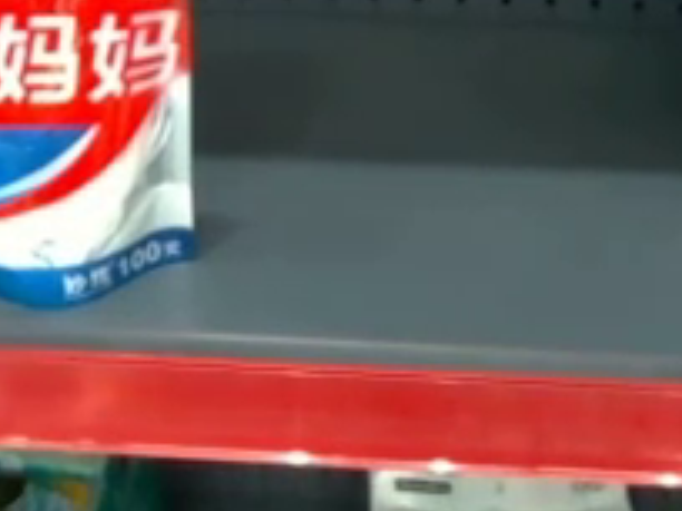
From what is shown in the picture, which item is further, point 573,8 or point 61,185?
point 573,8

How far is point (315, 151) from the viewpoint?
523mm

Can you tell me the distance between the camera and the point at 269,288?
1.422ft

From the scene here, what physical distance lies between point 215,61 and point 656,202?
0.782ft

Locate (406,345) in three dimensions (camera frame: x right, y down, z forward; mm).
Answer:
(23, 34, 406)

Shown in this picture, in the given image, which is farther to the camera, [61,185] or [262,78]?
[262,78]

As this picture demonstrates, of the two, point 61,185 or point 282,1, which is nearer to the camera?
point 61,185

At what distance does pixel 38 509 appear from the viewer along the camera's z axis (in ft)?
1.934

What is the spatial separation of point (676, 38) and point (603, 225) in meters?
0.190

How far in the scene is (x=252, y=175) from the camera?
505mm

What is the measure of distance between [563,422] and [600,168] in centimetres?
15.6

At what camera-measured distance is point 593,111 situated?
0.560 metres

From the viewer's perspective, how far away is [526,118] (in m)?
0.553

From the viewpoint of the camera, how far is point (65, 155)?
1.296ft

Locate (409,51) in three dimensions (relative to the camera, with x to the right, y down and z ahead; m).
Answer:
(0.035, -0.105, 0.606)

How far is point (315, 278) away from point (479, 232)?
7.7cm

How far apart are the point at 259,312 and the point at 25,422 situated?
97 mm

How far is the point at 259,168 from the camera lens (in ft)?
1.676

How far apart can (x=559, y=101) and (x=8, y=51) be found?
28.5cm

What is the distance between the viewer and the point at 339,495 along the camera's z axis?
83.5 centimetres

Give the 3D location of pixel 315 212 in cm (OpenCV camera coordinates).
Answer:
(-1.2, -1.7, 48.2)
